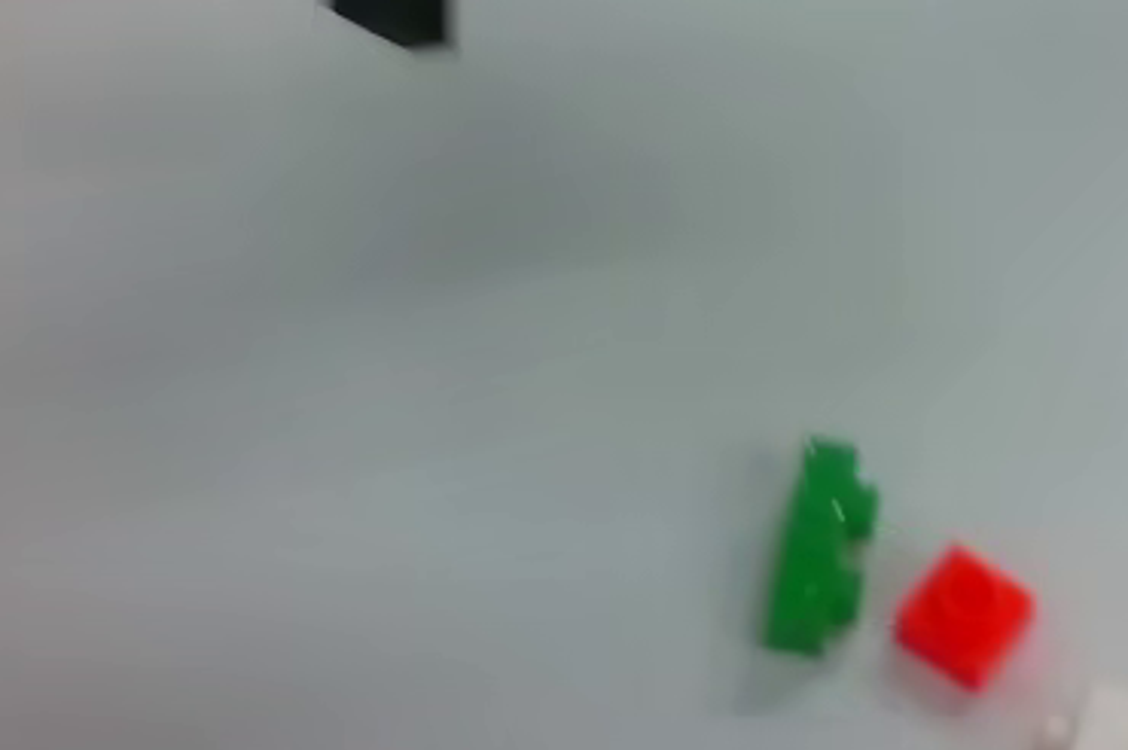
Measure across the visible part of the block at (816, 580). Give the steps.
Actual size ≈ 3.4 cm
Edge pixels: (801, 658), (844, 443)
Size in the image = √((844 − 801)² + (658 − 443)²) = 219 px
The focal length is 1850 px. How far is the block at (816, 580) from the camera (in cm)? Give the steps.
Distance from the camera = focal length × actual size / size in the image = 1850 × 3.4 / 219 = 28.7 cm
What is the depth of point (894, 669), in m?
0.285
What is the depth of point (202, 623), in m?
0.296
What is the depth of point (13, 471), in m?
0.316
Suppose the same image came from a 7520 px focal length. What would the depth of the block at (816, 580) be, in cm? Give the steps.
Distance from the camera = focal length × actual size / size in the image = 7520 × 3.4 / 219 = 116.7 cm
